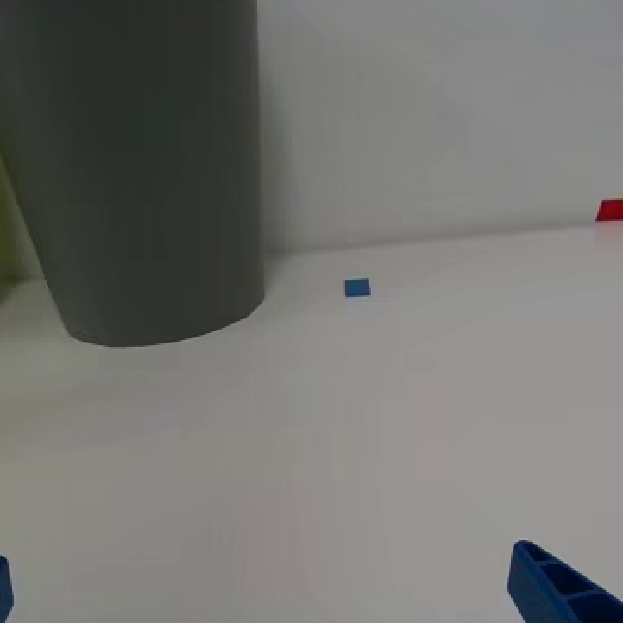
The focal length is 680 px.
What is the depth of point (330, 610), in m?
0.235
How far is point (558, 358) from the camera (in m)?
0.380
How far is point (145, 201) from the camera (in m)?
0.414
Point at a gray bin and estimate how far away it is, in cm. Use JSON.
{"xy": [126, 123], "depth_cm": 38.9}
